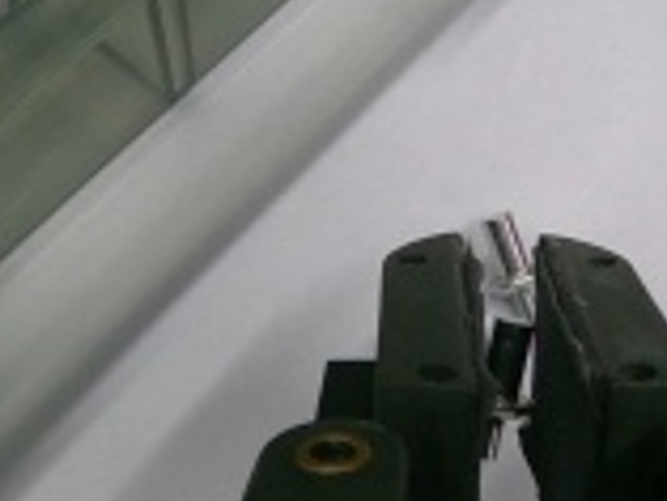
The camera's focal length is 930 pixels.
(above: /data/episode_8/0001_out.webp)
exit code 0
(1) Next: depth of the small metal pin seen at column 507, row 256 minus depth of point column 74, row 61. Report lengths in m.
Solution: 0.022
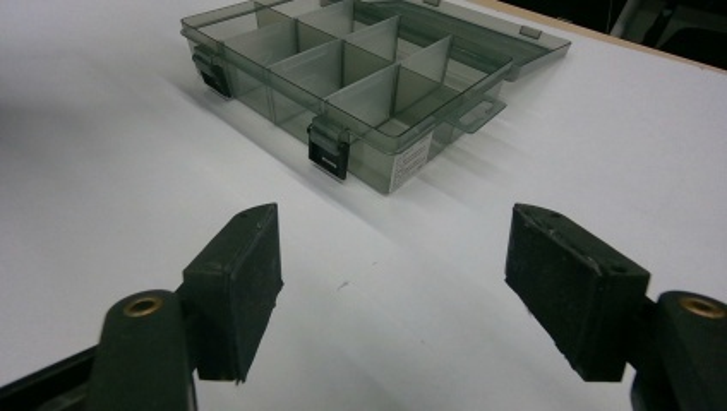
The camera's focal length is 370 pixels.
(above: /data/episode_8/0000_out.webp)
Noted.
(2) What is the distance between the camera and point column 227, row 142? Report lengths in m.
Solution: 0.233
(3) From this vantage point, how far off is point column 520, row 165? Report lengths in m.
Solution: 0.233
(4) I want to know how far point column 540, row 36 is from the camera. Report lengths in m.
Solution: 0.353
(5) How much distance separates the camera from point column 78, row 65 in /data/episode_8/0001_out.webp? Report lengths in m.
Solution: 0.114
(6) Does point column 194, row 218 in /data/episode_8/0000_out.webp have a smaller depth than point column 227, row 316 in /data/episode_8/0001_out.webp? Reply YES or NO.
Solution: NO
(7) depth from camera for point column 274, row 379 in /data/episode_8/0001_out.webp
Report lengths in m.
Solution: 0.128
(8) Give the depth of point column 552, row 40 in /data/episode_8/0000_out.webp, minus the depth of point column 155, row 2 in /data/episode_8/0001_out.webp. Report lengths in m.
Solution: 0.231
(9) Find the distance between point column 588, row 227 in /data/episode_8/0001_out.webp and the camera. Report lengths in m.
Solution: 0.139
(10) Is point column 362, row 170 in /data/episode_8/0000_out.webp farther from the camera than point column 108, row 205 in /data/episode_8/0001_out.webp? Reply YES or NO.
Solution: YES
